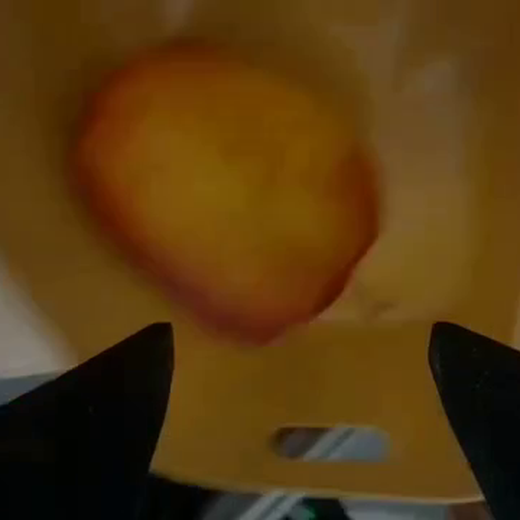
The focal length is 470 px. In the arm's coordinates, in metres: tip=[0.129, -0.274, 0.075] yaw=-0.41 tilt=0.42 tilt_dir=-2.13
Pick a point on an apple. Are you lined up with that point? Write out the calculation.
Apple: at (227, 202)
Going straight down, the gripper lands at: (309, 211)
Error right in the picture ≈ -0.024 m
Error up in the picture ≈ 0.006 m
Picture right, in the arm's axes = (cos(yaw), sin(yaw)) = (cos(-0.41), sin(-0.41)) = (0.917, -0.399)
Picture up, in the arm's axes = (-sin(yaw), cos(yaw)) = (0.399, 0.917)
Move = error right × picture right + error up × picture up = -0.024 × (0.917, -0.399) + 0.006 × (0.399, 0.917) = (-0.020, 0.015) m
New position = tip + move = (0.129, -0.274) + (-0.020, 0.015) = (0.109, -0.259) m
Length of the move = √((-0.020)² + 0.015²) = 0.025 m
Lined up (within 0.02 m)? 0.025 ≥ 0.02, so no
